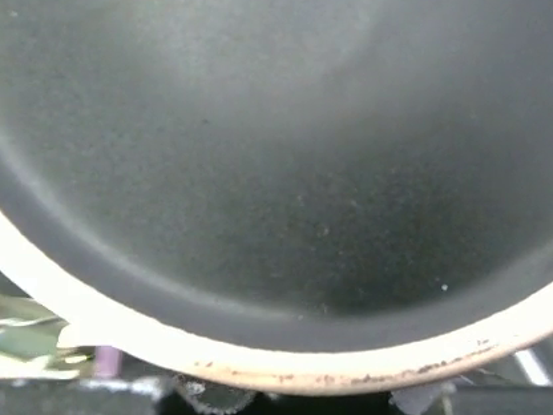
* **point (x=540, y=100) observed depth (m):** 0.06
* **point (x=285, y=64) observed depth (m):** 0.07
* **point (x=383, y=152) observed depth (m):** 0.06
